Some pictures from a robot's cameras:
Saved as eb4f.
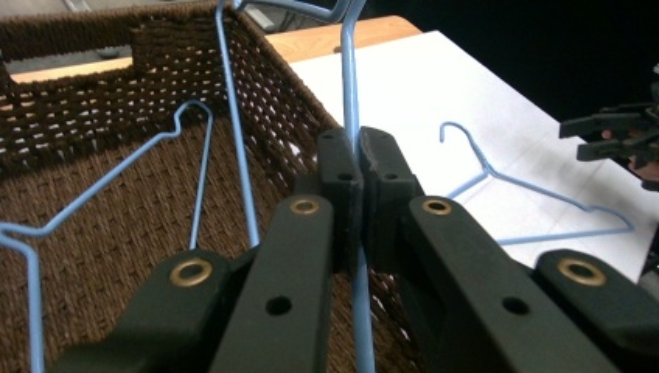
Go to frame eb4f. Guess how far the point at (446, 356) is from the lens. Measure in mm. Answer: ~63 millimetres.
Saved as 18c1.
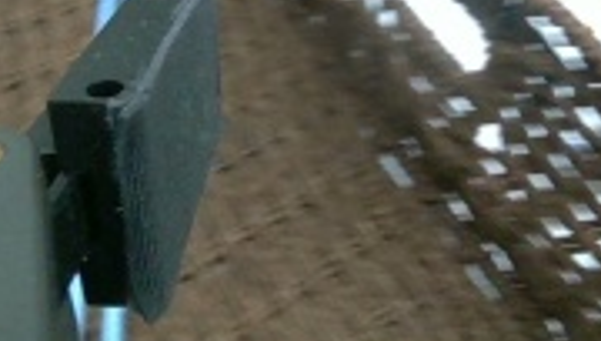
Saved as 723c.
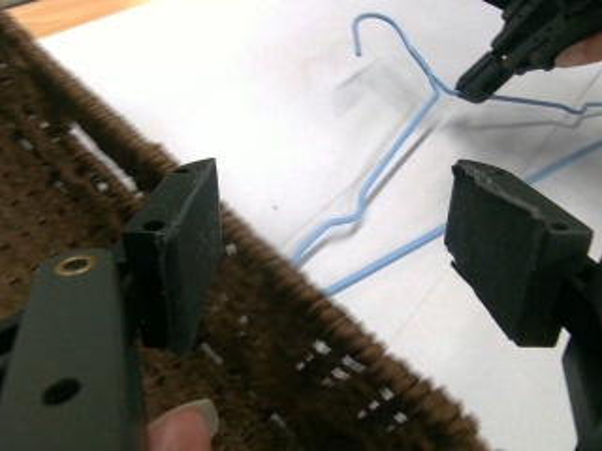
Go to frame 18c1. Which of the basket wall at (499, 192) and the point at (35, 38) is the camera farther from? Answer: The point at (35, 38).
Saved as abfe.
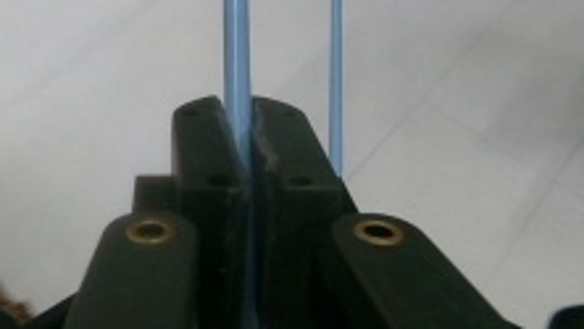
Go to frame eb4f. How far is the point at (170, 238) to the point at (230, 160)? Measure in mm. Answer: ~98 millimetres.
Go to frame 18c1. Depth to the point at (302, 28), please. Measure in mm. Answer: ~306 millimetres.
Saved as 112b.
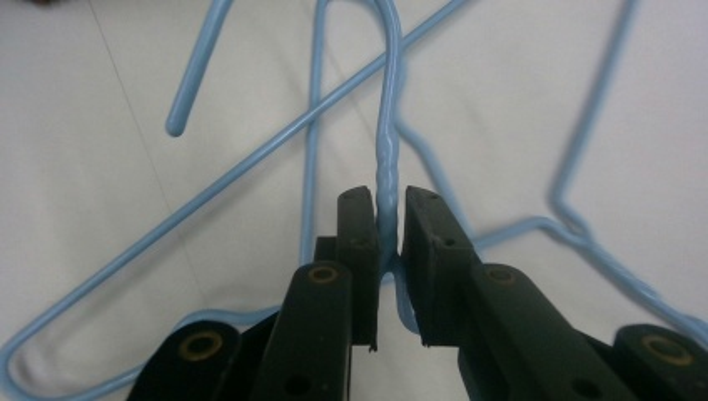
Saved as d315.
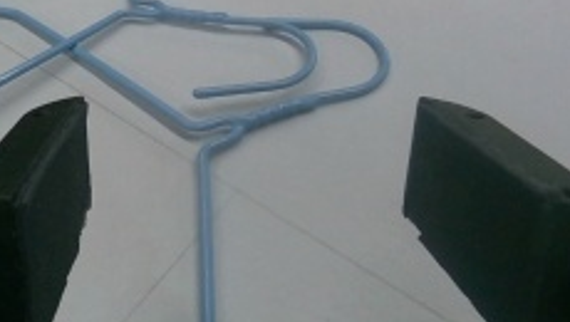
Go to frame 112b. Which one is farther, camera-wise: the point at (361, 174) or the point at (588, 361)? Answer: The point at (361, 174).
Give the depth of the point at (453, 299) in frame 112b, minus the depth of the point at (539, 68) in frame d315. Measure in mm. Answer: -178 millimetres.
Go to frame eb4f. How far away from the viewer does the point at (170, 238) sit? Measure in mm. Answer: ~272 millimetres.
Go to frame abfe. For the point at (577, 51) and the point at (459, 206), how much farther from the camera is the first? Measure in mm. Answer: ~101 millimetres.
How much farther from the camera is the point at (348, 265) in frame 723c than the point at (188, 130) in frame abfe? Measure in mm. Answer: 165 millimetres.
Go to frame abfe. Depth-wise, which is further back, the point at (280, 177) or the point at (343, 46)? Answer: The point at (343, 46).
